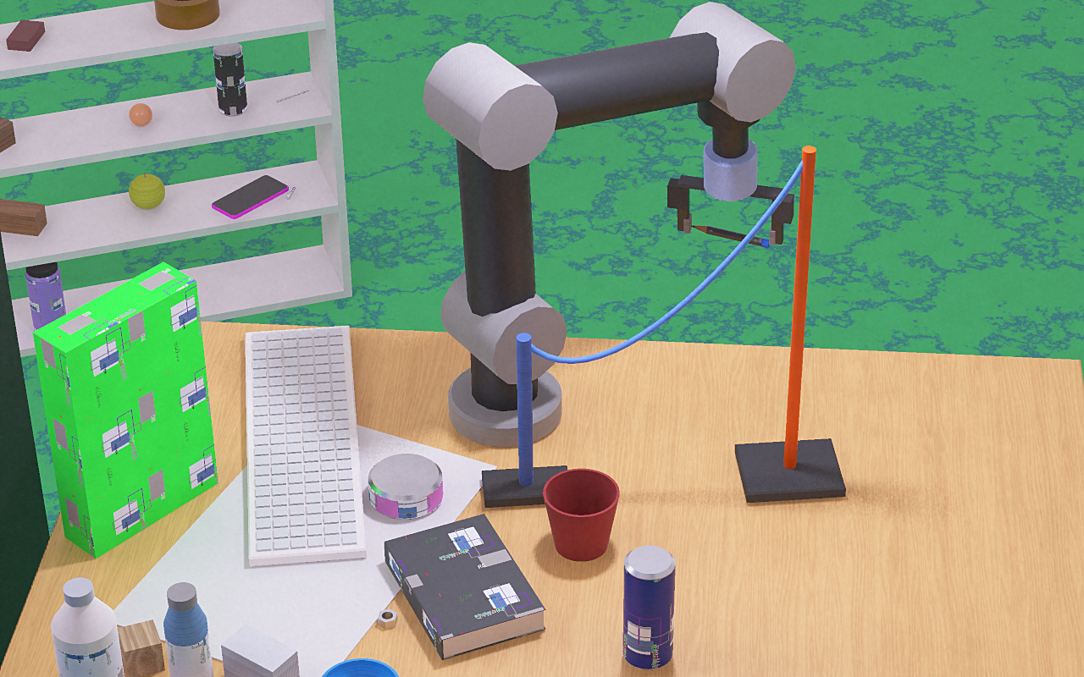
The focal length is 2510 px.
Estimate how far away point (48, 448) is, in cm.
449.8
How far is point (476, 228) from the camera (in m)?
2.82
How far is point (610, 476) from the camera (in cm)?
291.9
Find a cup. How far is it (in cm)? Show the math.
Location: (581, 512)
Opposite edges: (576, 469), (594, 558)
Size in the image = √((594 - 576)² + (558 - 469)²) = 91 px
Real size ≈ 10.3 cm
Depth = focal length · real size / size in the image = 2510 · 10.3 / 91 = 284.1 cm
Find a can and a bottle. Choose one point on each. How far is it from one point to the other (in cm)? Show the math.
Can: pixel (649, 607), depth ≈ 259.6 cm
Bottle: pixel (186, 634), depth ≈ 256.4 cm
Gap across the image ≈ 47.4 cm
Depth gap = 259.6 - 256.4 = 3.2 cm
Distance = √(gap across the image² + depth gap²) = √(47.4² + 3.2²) = 47.5 cm
